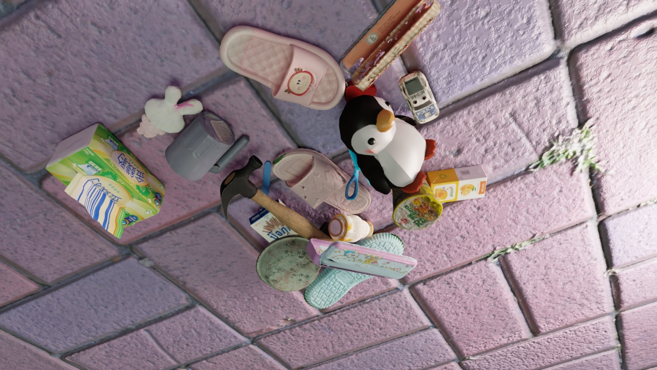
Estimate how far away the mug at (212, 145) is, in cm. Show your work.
Opposite edges: (228, 123), (178, 174)
True size ≈ 13.3 cm
Size in the image = √((228 - 178)² + (174 - 123)²) = 71 px
Focal length ≈ 470 px
Depth = focal length · true size / size in the image = 470 · 13.3 / 71 = 88.0 cm
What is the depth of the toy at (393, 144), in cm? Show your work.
Opposite edges: (344, 107), (422, 182)
True size ≈ 19.5 cm
Size in the image = √((422 - 344)² + (182 - 107)²) = 108 px
Depth = focal length · true size / size in the image = 470 · 19.5 / 108 = 84.9 cm
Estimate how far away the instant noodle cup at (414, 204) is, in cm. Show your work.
Opposite edges: (393, 205), (442, 205)
True size ≈ 10.1 cm
Size in the image = 442 - 393 = 49 px
Depth = focal length · true size / size in the image = 470 · 10.1 / 49 = 96.9 cm
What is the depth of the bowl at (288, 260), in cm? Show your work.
Opposite edges: (255, 267), (321, 267)
True size ≈ 14.9 cm
Size in the image = 321 - 255 = 66 px
Depth = focal length · true size / size in the image = 470 · 14.9 / 66 = 106.1 cm
